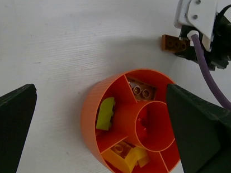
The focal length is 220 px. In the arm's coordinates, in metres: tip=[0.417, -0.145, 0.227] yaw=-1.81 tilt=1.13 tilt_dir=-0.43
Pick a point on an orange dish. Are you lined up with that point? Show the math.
Orange dish: pixel (89, 120)
Going straight down, the gripper lands at: (54, 101)
Error right in the image ≈ 0.035 m
Error up in the image ≈ -0.028 m
Image right, in the arm's axes = (cos(yaw), sin(yaw)) = (cos(-1.81), sin(-1.81)) = (-0.237, -0.972)
Image up, in the arm's axes = (-sin(yaw), cos(yaw)) = (0.972, -0.237)
Move = error right × image right + error up × image up = 0.035 × (-0.237, -0.972) + (-0.028) × (0.972, -0.237) = (-0.036, -0.027) m
Goal = tip + move = (0.417, -0.145) + (-0.036, -0.027) = (0.381, -0.172) m
Distance to move = √((-0.036)² + (-0.027)²) = 0.045 m
Lined up (within 0.02 m)? 0.045 ≥ 0.02, so no
